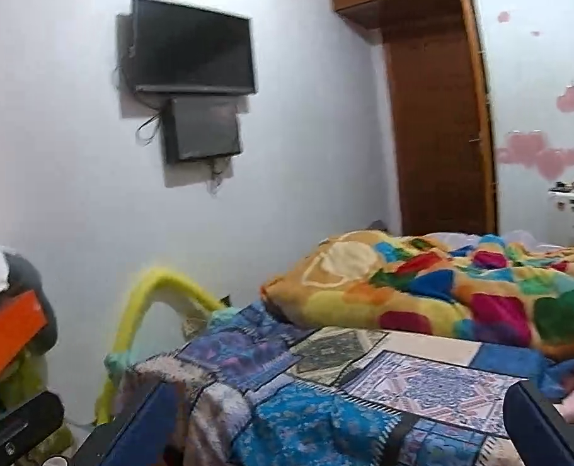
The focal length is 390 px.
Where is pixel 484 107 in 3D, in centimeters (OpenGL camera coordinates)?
(122.6, 83.3, -216.4)

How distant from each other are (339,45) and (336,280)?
2.250m

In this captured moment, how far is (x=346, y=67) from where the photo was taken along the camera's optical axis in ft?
9.148

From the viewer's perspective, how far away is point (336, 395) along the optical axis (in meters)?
0.649

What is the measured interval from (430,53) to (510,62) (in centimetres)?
96.5

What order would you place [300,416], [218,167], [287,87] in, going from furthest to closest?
[287,87], [218,167], [300,416]

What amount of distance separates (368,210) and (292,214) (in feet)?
3.224

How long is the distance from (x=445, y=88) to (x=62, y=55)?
273.1 centimetres

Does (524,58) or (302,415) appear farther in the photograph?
(524,58)

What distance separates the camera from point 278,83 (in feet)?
7.143

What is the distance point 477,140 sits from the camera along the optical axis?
2753 millimetres

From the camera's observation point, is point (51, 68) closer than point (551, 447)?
No

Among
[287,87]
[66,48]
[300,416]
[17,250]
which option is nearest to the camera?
[300,416]

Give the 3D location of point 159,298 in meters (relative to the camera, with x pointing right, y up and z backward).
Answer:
(-0.538, -0.260, -1.556)

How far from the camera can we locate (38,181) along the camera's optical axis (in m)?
1.153

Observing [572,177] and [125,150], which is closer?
[125,150]

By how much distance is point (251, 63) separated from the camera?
6.122 ft

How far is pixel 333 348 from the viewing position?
33.24 inches

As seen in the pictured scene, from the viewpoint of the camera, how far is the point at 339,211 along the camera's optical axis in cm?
272.8

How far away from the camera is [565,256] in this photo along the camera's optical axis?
109.0 cm

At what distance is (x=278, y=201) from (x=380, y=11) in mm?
1801

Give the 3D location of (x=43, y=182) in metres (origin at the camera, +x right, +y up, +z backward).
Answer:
(-0.862, 0.197, -1.171)

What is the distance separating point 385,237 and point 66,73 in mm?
1360
